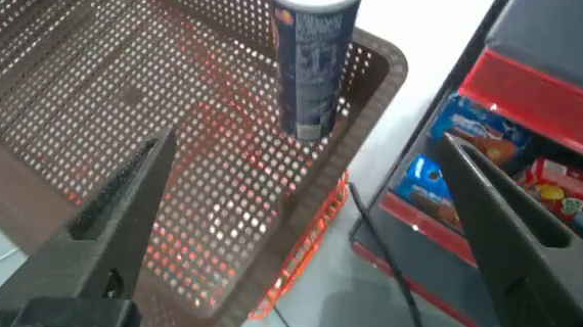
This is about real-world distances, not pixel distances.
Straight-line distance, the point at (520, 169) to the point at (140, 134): 632 mm.
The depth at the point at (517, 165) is 607 mm.
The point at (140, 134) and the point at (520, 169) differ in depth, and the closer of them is the point at (140, 134).
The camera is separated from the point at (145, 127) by 411 mm.
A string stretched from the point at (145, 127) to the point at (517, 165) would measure 619 mm.
